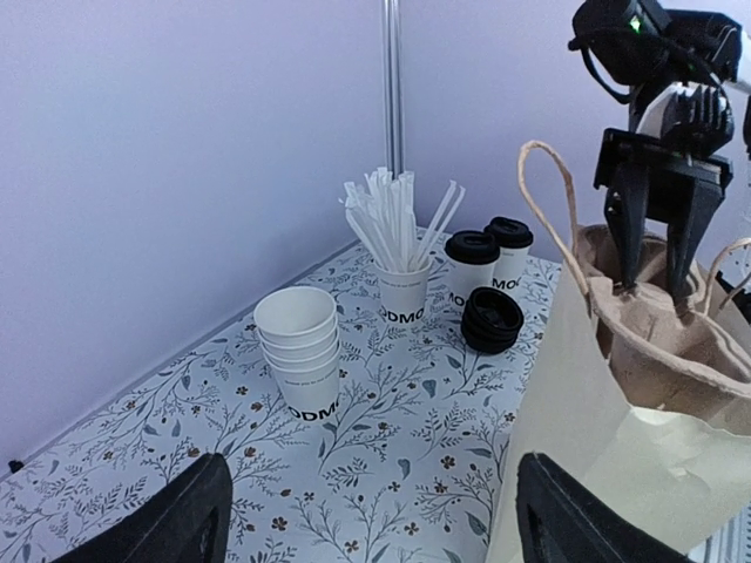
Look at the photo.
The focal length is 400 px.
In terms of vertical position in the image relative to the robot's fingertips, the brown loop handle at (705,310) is further up.
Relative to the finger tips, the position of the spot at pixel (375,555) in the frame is lower.
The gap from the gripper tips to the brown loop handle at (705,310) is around 10 inches.
